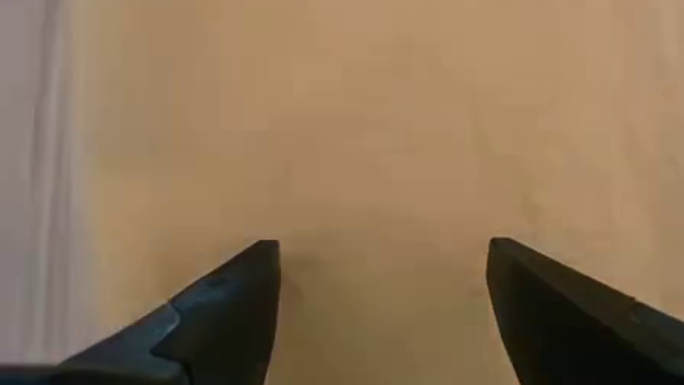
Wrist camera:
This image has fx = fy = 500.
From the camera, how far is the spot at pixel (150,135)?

114 millimetres.

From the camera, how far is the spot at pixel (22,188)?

112 millimetres.

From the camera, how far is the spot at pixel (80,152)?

112 millimetres.

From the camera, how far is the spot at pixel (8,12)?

114 millimetres.

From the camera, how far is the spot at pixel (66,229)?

112 millimetres.

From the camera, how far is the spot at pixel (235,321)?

73 millimetres.

